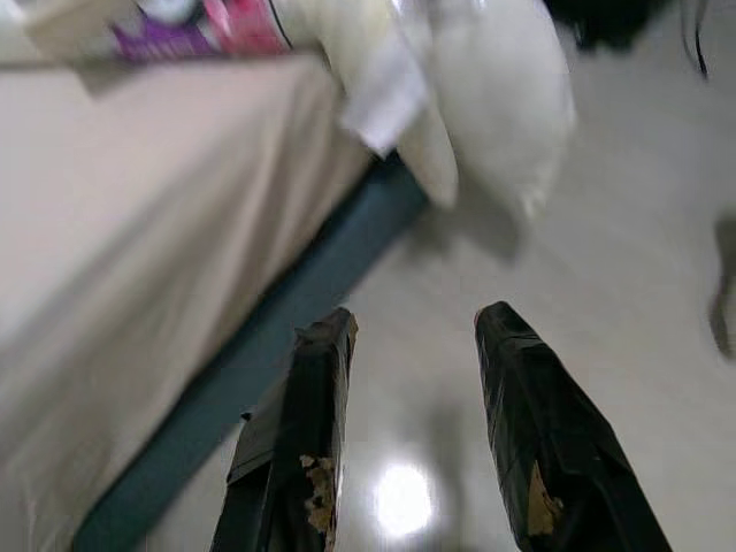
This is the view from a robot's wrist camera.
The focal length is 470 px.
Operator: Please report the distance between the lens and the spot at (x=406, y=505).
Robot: Approximately 61.9 centimetres.
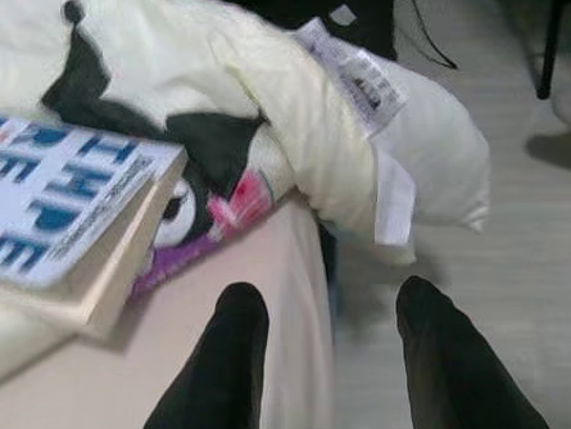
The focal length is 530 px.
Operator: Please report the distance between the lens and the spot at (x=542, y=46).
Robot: Approximately 107.2 centimetres.
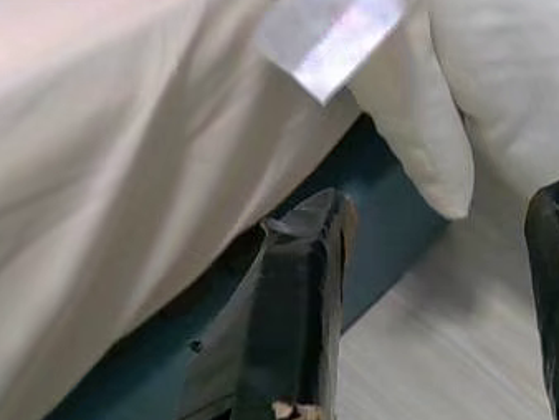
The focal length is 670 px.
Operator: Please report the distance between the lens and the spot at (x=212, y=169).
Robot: Approximately 38.7 centimetres.
